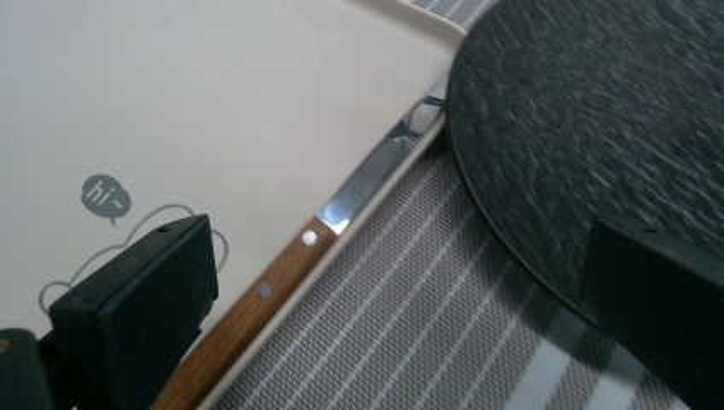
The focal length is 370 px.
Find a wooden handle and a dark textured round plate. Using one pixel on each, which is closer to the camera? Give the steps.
Wooden handle: at (204, 366), depth: about 13.3 cm
Dark textured round plate: at (586, 89), depth: about 17.6 cm
Depths: 13.3 < 17.6
Closer to the camera: wooden handle
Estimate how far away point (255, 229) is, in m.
0.170
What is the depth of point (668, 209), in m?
0.151
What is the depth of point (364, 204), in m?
0.165
